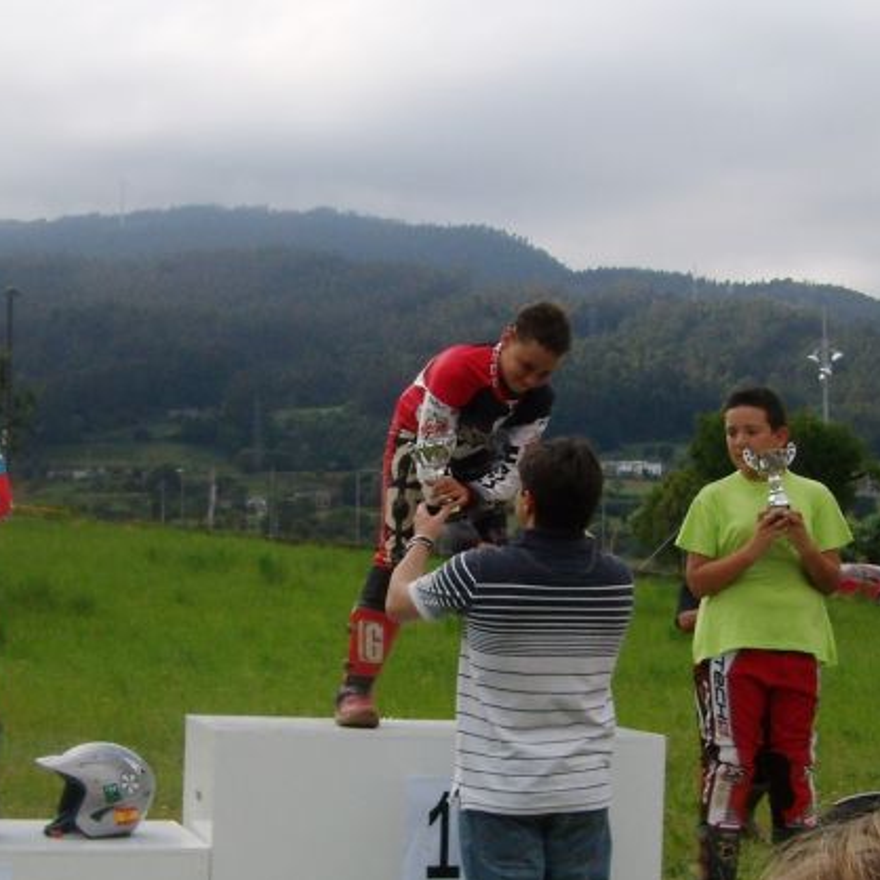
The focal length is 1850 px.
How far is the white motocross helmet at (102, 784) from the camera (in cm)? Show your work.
Endpoints: (37, 766), (149, 766)
Real size ≈ 29.9 cm
Apparent size = 149 - 37 = 112 px
Distance = focal length · real size / apparent size = 1850 · 29.9 / 112 = 493.9 cm
